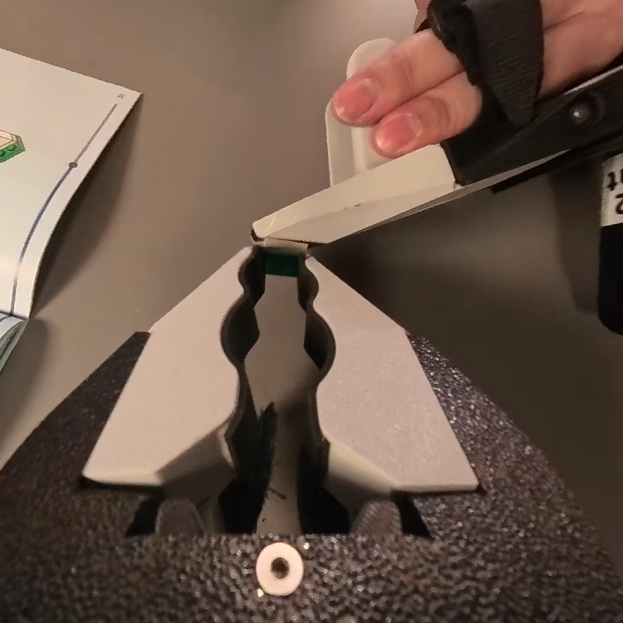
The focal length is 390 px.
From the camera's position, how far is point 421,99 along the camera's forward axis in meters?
0.123

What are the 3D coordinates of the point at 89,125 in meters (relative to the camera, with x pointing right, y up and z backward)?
(-0.102, 0.085, -0.166)

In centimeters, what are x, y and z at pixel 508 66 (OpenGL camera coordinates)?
(5.4, 6.9, -11.3)

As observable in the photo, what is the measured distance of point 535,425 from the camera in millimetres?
185

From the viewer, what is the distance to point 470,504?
2.56 inches

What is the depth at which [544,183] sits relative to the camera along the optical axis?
0.233 m

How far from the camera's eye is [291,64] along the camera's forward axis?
214mm

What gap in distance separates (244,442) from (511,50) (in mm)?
152

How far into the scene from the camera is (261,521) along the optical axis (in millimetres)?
145

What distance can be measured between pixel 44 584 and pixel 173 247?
0.453ft

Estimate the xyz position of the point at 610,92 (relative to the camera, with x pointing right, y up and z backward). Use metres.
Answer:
(0.083, 0.062, -0.118)

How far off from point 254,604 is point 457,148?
0.410 ft

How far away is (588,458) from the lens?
0.187 meters

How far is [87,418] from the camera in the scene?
0.070 meters

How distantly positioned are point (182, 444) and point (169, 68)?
20.2 centimetres

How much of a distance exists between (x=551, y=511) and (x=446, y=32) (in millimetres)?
122

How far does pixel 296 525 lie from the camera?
148mm

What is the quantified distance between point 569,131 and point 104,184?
0.572 feet
